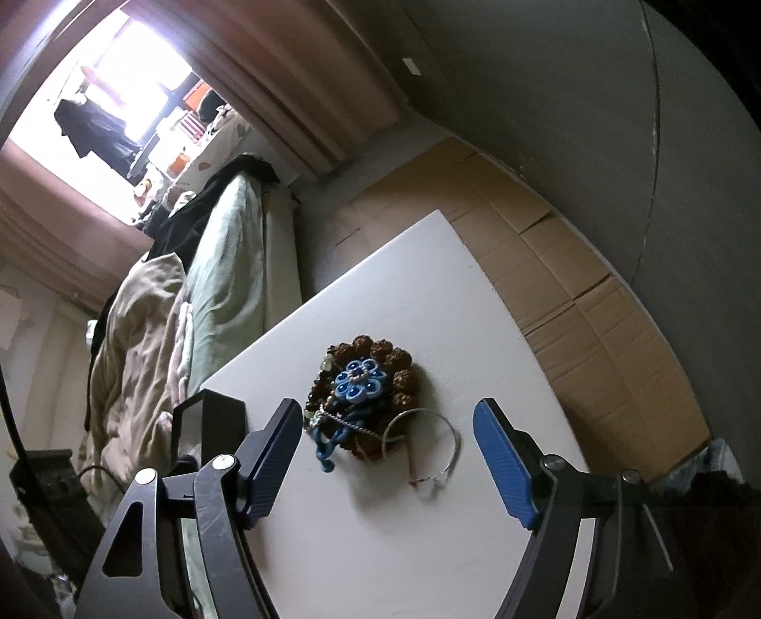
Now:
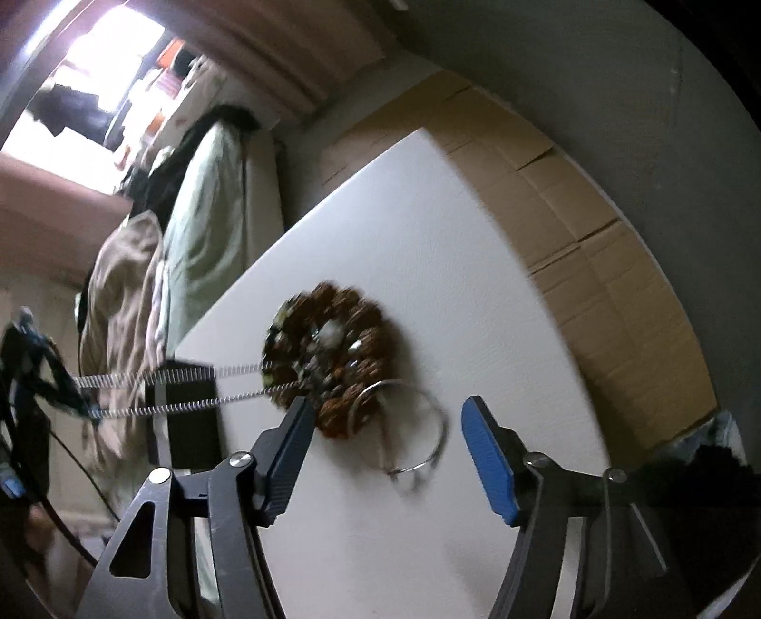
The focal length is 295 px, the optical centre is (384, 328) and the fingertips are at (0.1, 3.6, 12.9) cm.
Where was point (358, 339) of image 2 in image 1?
[391, 379]
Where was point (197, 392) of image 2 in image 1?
[229, 424]
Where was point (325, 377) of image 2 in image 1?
[362, 410]
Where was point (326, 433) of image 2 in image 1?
[359, 456]
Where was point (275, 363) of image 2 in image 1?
[320, 397]
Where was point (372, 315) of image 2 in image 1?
[403, 360]
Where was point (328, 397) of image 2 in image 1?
[364, 425]
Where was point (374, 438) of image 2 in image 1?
[402, 458]
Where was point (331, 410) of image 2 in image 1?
[369, 434]
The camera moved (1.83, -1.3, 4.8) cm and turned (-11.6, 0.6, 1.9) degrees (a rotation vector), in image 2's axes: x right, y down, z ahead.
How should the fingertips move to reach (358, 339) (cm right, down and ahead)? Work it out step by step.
Match in image 1: (391, 379)
Lens distortion: small
With the camera's turn undone = (391, 379) rotated by (11.6, -0.6, -1.9) degrees = (389, 319)
Disparity in x = 389 - 358 = 31 px
Pixels from centre = 389 - 384 = 5 px
Depth = (focal length * move right - pixels from centre * move ahead) / disparity = (295 * 1.83 - 5 * 4.8) / 31 = (539.85 - 24) / 31 = 515.85 / 31 = 16.6 cm
Right of the camera = (x - centre x) * depth / focal length = (358 - 384) * 16.6 / 295 = -1.5 cm
Down from the camera = (y - centre y) * depth / focal length = (339 - 328) * 16.6 / 295 = 0.6 cm
Offset = (right, down, depth) - fingertips = (-1.5, 0.6, 16.6) - (0.1, 3.6, 12.9) = (-1.6, -3.0, 3.7) cm
Is that point where the fingertips would close? no
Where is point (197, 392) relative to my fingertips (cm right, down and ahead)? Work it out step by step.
Match in image 1: (229, 424)
Lens distortion: too large to triangulate
Depth ≈ 25.5 cm
Right of the camera ≈ -19.4 cm
Down from the camera ≈ 6.7 cm
Offset = (right, down, depth) - fingertips = (-19.4, 6.7, 25.5) - (0.1, 3.6, 12.9) = (-19.5, 3.1, 12.6) cm
Is that point where the fingertips would close? no
